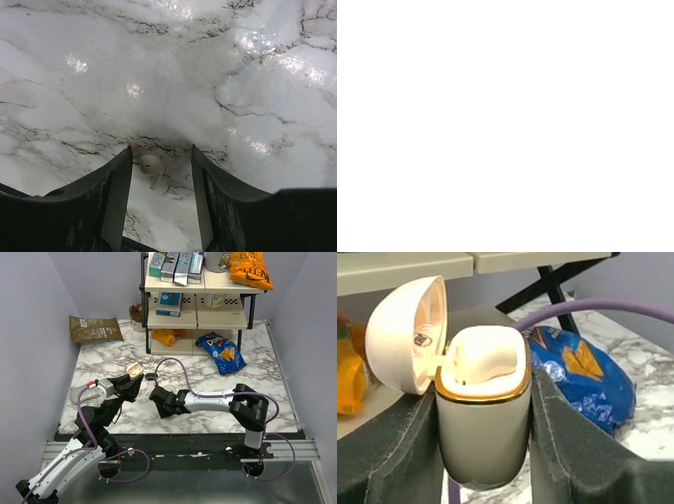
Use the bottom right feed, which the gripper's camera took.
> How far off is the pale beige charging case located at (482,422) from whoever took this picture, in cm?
10.7
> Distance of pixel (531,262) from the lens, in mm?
576
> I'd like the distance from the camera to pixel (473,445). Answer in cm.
11.0
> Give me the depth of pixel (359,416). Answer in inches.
23.1
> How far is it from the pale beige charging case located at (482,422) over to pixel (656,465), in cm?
7.4
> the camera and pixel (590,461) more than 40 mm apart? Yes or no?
yes
